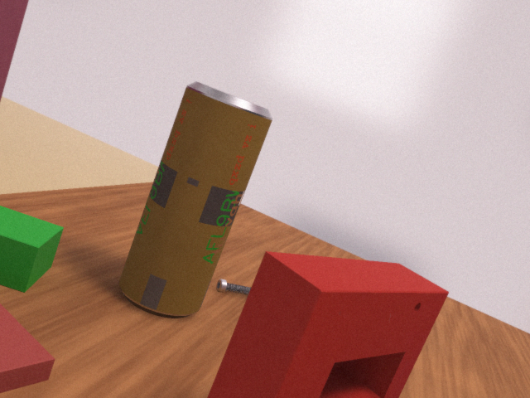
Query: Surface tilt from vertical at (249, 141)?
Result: around 0°
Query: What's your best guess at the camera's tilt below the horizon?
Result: around 10°
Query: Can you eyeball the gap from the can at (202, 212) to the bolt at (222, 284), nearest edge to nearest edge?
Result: around 1.1 inches
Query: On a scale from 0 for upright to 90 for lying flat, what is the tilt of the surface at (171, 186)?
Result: around 0°
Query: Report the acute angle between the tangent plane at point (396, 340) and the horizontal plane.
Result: around 90°
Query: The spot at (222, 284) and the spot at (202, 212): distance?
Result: around 3.8 inches
